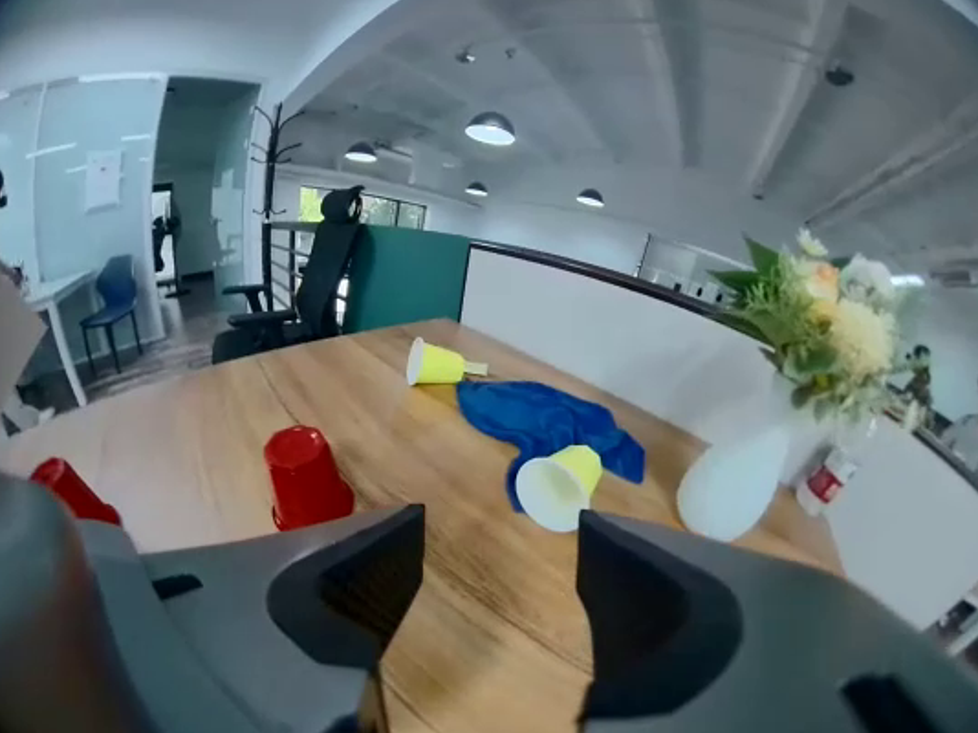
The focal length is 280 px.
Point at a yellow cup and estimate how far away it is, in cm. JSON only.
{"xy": [555, 488], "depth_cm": 23.7}
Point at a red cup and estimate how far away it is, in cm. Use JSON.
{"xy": [310, 493], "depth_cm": 17.0}
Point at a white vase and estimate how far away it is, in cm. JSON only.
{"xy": [726, 490], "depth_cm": 23.7}
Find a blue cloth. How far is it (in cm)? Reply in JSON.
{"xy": [539, 418], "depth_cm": 37.4}
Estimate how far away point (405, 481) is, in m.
0.26
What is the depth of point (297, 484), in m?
0.16
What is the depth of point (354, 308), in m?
1.10
